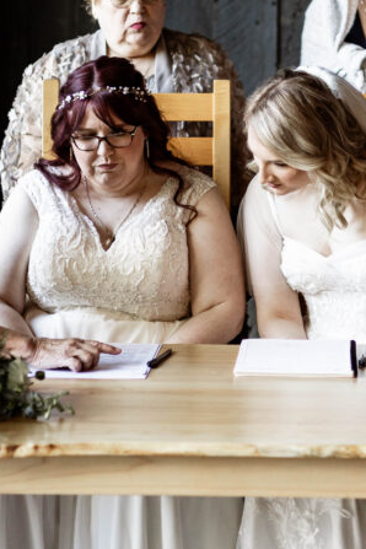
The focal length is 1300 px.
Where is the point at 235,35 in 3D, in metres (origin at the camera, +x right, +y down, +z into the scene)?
(0.19, -0.89, 4.79)

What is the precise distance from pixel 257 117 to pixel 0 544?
95cm

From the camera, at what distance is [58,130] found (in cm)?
275

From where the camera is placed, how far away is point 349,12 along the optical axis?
3.50 metres

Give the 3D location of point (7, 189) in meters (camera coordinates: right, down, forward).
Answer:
(-0.47, -0.23, 3.47)

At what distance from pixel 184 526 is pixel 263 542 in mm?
168

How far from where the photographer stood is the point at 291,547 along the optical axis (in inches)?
96.5

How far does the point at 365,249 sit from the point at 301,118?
314 mm

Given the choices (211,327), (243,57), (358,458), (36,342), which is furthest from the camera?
(243,57)

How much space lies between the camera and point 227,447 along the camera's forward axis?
186 cm

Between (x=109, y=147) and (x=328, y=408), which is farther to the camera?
(x=109, y=147)

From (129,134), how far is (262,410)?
90 cm

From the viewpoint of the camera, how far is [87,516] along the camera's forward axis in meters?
2.50

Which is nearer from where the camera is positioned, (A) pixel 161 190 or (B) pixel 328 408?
(B) pixel 328 408

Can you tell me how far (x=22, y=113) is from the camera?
3378 mm

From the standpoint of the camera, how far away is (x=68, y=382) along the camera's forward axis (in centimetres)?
221

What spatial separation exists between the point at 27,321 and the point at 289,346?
2.17ft

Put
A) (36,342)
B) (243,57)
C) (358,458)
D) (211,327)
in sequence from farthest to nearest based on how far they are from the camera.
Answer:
(243,57) → (211,327) → (36,342) → (358,458)

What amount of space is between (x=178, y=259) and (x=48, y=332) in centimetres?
31

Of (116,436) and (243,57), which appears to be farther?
(243,57)

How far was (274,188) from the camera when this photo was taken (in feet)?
8.66

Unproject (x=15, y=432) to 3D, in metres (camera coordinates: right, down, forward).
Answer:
(-0.24, 0.23, 1.94)

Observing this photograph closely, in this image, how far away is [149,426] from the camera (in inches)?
76.6
